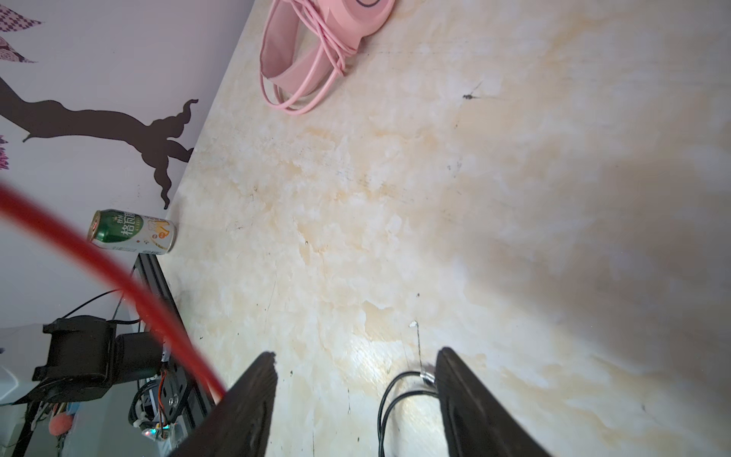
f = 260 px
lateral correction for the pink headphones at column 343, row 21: Left: 0.7 cm
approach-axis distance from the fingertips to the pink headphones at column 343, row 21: 25.1 cm
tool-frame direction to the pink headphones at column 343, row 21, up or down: Up
